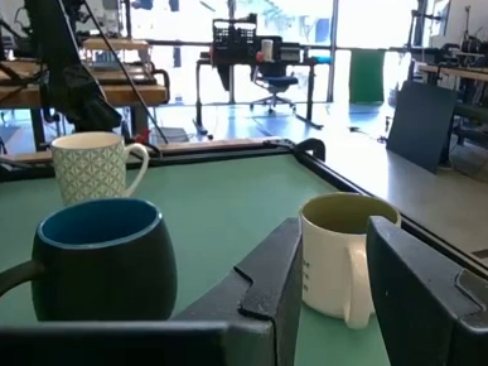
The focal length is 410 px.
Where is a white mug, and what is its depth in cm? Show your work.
Location: (336, 213)
Edge pixels: (321, 312), (357, 195)
Size in the image = √((357 − 321)² + (312 − 195)²) = 122 px
True size ≈ 12.0 cm
Depth = focal length × true size / size in the image = 410 × 12.0 / 122 = 40.3 cm
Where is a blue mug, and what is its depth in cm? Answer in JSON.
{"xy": [100, 271], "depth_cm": 25.3}
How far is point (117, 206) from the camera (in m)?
0.320
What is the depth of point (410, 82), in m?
3.424
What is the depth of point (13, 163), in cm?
65.2
